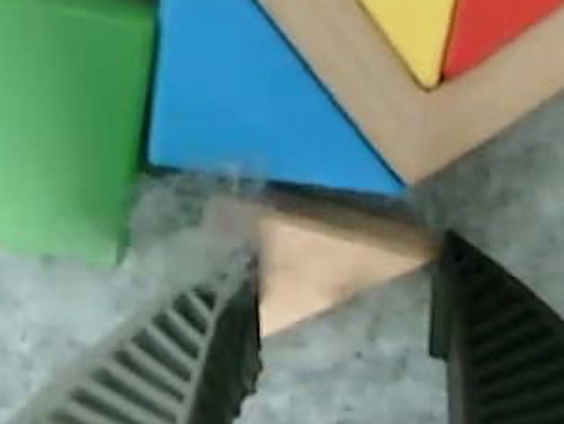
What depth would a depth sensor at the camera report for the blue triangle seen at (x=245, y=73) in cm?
~9.9cm
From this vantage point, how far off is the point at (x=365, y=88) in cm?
~9.8cm
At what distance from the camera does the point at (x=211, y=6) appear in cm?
~9.5cm
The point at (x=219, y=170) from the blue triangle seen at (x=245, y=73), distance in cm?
~1.4cm
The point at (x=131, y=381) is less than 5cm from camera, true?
No
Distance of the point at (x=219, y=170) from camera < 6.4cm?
No
